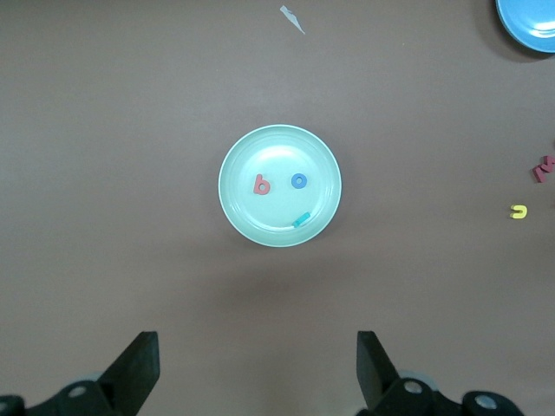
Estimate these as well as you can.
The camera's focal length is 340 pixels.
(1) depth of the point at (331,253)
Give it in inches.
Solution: 23.1 inches
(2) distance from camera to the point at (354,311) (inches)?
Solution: 23.9 inches
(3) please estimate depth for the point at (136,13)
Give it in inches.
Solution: 20.4 inches
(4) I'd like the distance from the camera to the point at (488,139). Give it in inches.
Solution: 22.2 inches
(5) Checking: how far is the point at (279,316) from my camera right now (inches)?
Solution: 23.8 inches
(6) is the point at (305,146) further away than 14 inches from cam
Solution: Yes
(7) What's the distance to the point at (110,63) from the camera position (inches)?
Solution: 20.8 inches
